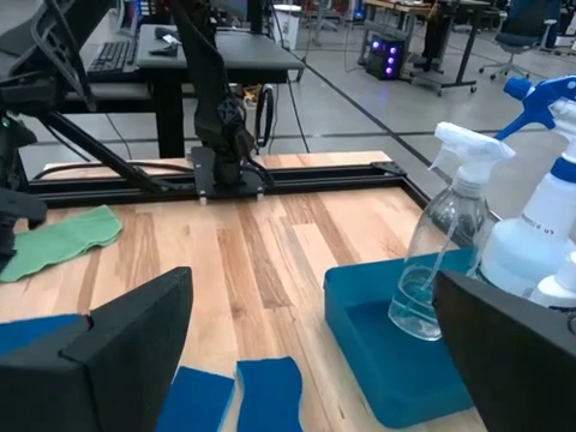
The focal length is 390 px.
### depth of the spot at pixel [347, 61]
Measure in m. No need to be exact. Return JSON.
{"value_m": 5.69}

### Okay, how far behind the spot at pixel [226, 285] does the spot at pixel [315, 127] sit? Measure in m. No need to be exact. Return JSON.
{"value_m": 2.92}

### Which object, the spot at pixel [423, 238] or the spot at pixel [162, 327], has more distance to the camera? Return JSON.
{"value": "spot at pixel [423, 238]"}

### How do the spot at pixel [465, 307] and the spot at pixel [119, 65] compare, which is closer to the camera? Return JSON.
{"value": "spot at pixel [465, 307]"}

### What's the spatial distance between the spot at pixel [315, 127] and the spot at pixel [347, 61]? Measure in m. No need to be exact. Return JSON.
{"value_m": 2.73}

